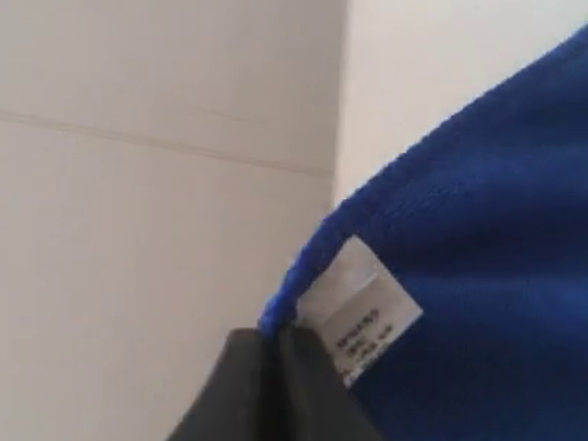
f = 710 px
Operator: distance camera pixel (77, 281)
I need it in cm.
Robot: 81.0 cm.
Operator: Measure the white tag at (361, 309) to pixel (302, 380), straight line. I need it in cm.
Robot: 3.5 cm.
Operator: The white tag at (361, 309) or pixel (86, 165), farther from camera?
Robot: Pixel (86, 165).
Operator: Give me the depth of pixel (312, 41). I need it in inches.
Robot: 36.9 in.
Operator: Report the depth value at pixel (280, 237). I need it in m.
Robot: 0.931 m.
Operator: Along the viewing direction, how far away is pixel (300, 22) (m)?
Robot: 0.924 m.
